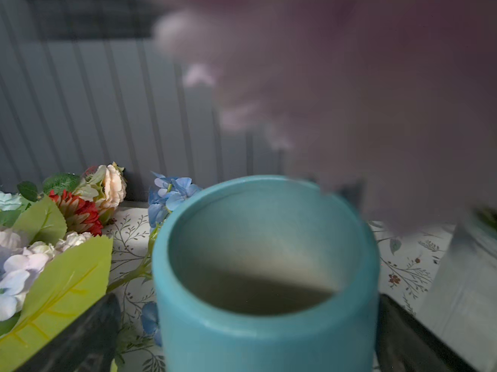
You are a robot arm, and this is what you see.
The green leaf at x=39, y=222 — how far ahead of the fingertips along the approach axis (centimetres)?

About 19.2 centimetres.

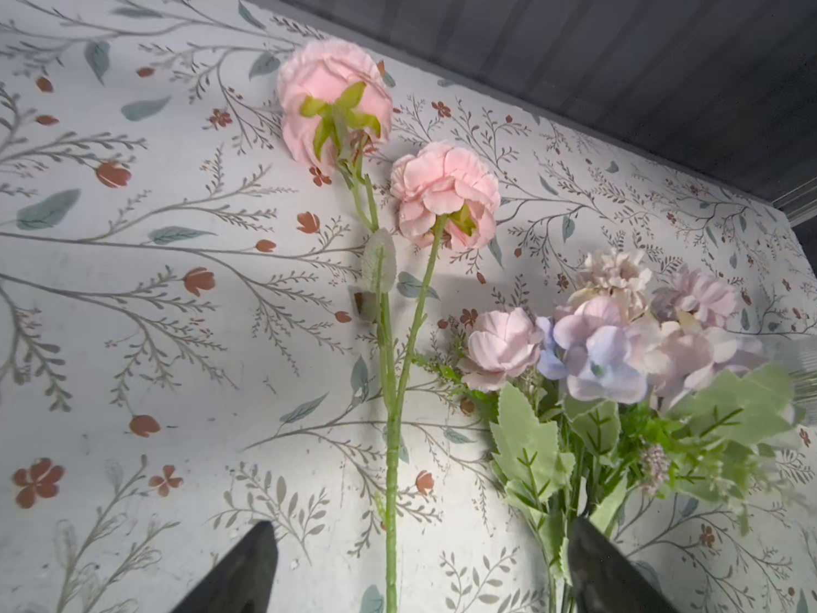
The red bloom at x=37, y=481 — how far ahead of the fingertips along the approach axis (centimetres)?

About 5.1 centimetres.

